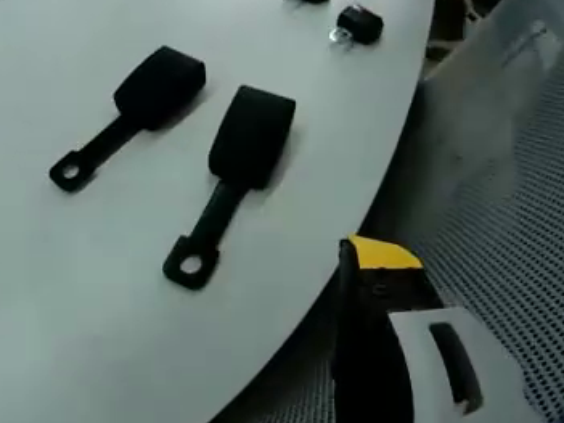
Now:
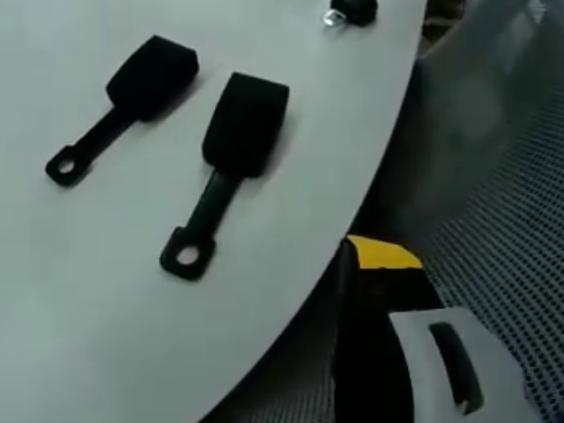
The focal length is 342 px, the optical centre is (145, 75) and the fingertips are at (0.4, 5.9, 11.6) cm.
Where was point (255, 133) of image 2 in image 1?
[261, 146]
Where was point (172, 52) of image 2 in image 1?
[180, 63]
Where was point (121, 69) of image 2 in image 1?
[128, 78]
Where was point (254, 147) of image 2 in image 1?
[260, 159]
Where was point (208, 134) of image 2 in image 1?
[214, 145]
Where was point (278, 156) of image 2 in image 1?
[283, 169]
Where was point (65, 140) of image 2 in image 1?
[70, 146]
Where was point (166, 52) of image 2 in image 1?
[174, 63]
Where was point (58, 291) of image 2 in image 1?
[58, 298]
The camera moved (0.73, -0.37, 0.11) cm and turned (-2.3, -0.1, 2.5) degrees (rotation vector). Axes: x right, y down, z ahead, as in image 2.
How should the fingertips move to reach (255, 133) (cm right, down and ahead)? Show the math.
Match in image 1: (261, 146)
Lens distortion: small
Corrected for the turn = (261, 146) rotated by (2.3, 0.1, -2.5) degrees = (264, 127)
Shift in x = 264 - 255 = 9 px, too small to triangulate
Depth ≈ 22.7 cm
Right of the camera ≈ 7.7 cm
Down from the camera ≈ 4.0 cm
Offset = (right, down, depth) - fingertips = (7.7, 4.0, 22.7) - (0.4, 5.9, 11.6) = (7.3, -1.9, 11.1) cm
Between the fingers? no
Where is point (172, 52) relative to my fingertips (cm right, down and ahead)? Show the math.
Match in image 1: (180, 63)
Lens distortion: small
Corrected for the turn = (180, 63) rotated by (2.3, 0.1, -2.5) degrees = (180, 48)
Shift in x = 180 - 172 = 8 px, too small to triangulate
Depth ≈ 30.0 cm
Right of the camera = (x - centre x) * depth / focal length = (172 - 145) * 30.0 / 342 = 2.4 cm
Down from the camera = (y - centre y) * depth / focal length = (52 - 75) * 30.0 / 342 = -2.0 cm
Offset = (right, down, depth) - fingertips = (2.4, -2.0, 30.0) - (0.4, 5.9, 11.6) = (2.0, -7.9, 18.4) cm
Between the fingers? no
